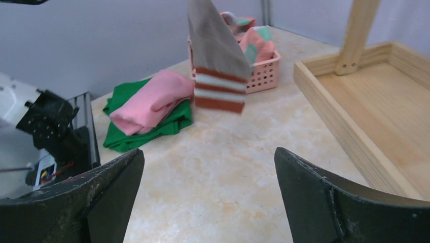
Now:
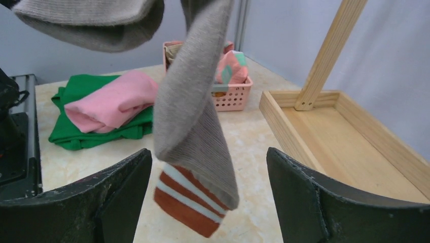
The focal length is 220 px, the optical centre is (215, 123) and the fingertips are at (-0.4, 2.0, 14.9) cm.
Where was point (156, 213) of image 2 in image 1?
[196, 201]
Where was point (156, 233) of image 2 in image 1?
[197, 218]
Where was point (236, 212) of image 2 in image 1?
[274, 193]
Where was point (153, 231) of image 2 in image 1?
[194, 217]
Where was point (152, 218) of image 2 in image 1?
[193, 205]
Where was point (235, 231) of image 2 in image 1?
[273, 212]
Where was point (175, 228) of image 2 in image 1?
[215, 213]
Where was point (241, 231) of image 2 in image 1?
[280, 212]
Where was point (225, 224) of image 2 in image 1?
[263, 205]
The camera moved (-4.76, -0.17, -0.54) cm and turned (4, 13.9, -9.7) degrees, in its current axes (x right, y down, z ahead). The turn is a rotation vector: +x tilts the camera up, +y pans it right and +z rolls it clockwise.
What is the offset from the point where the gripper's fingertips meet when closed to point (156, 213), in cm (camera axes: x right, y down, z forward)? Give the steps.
Match in image 1: (196, 201)
Lens distortion: small
Without the rotation = (196, 201) rotated by (-4, -13.9, 9.7) degrees = (123, 215)
Disparity in x = 123 - 156 = -33 px
Pixels from centre = 123 - 215 = -92 px
Depth = (focal length · move right - pixels from centre · move ahead) / disparity = (220 · (-4.76) - (-92) · (-0.54)) / (-33) = (-1047.2 - 49.68) / (-33) = -1096.88 / (-33) = 33.2 cm
Right of the camera ≈ -9.0 cm
Down from the camera ≈ 13.8 cm
From the fingertips = (right, down, depth) - fingertips = (-9.0, 13.8, 33.2) - (-0.4, 2.0, 14.9) = (-8.6, 11.8, 18.3) cm
Between the fingers? no
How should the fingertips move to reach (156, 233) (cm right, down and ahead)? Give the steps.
Match in image 1: (197, 218)
Lens distortion: small
Without the rotation = (197, 218) rotated by (-4, -13.9, 9.7) degrees = (120, 234)
Disparity in x = 120 - 156 = -36 px
Pixels from centre = 120 - 215 = -95 px
Depth = (focal length · move right - pixels from centre · move ahead) / disparity = (220 · (-4.76) - (-95) · (-0.54)) / (-36) = (-1047.2 - 51.3) / (-36) = -1098.5 / (-36) = 30.5 cm
Right of the camera ≈ -8.2 cm
Down from the camera ≈ 15.4 cm
From the fingertips = (right, down, depth) - fingertips = (-8.2, 15.4, 30.5) - (-0.4, 2.0, 14.9) = (-7.8, 13.4, 15.6) cm
Between the fingers? no
